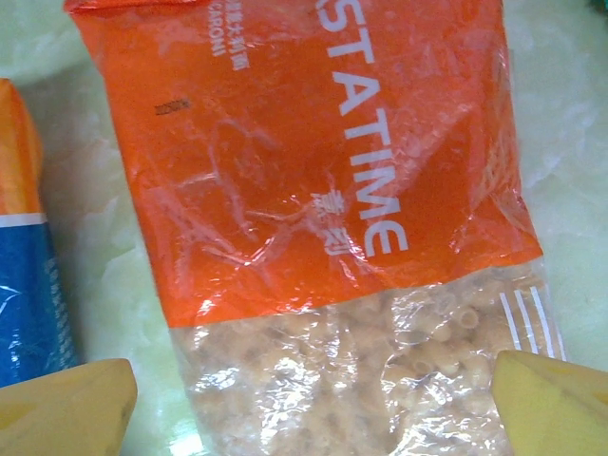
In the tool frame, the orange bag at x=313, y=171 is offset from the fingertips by zero inches right, one inch up and three inches forward.
